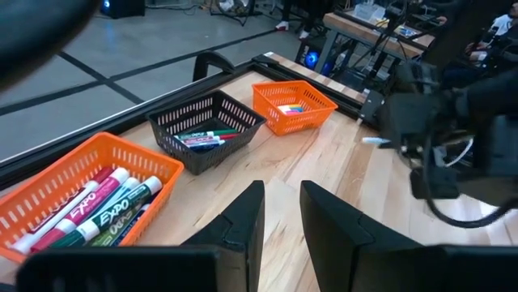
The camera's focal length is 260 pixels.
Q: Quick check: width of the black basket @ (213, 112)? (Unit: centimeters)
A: 16.0 centimeters
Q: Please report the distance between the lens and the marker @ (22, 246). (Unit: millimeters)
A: 229 millimeters
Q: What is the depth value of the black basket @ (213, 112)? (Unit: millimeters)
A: 477 millimeters
